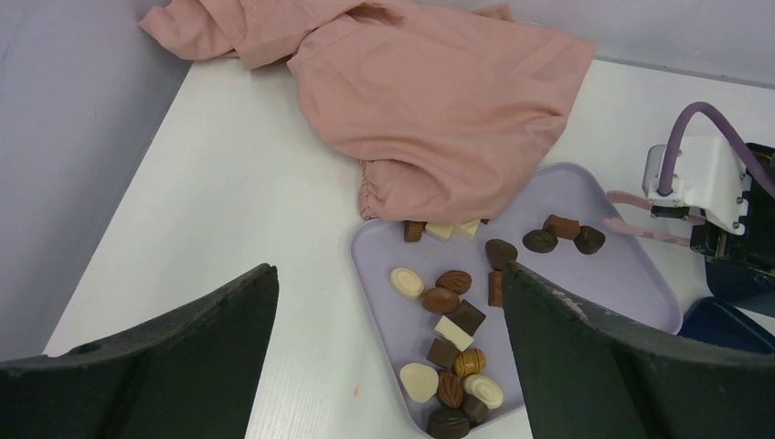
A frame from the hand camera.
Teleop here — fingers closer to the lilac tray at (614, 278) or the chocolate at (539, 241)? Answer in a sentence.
It's the chocolate.
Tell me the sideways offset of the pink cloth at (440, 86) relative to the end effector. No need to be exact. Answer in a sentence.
I'd say 58 mm to the right.
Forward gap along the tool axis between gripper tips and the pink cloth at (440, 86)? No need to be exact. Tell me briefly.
331 mm from the fingertips.
